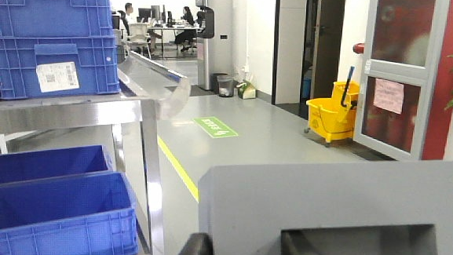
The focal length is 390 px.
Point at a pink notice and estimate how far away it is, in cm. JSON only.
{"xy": [389, 95], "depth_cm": 287.6}
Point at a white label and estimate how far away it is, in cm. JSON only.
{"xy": [57, 76], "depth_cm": 107.8}
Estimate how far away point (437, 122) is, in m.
2.638
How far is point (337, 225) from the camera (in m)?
0.117
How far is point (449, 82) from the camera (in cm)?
255.6
